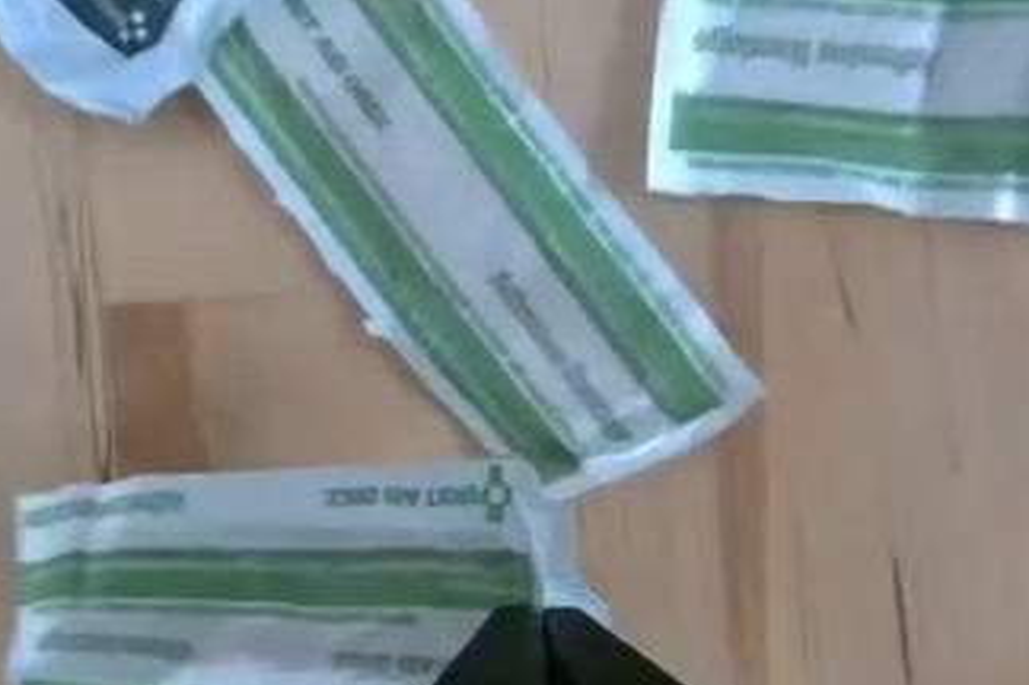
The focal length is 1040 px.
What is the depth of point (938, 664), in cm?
13.1
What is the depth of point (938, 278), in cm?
12.5
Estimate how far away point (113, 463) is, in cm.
14.3
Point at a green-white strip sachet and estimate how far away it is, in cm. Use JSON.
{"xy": [485, 250], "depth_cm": 13.1}
